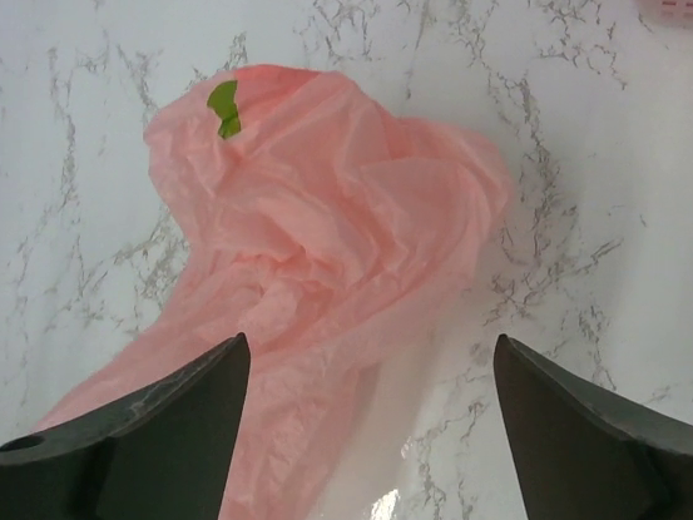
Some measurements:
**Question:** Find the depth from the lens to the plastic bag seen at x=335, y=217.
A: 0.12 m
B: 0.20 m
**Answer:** B

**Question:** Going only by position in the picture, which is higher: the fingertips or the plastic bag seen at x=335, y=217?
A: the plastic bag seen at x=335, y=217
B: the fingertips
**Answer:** A

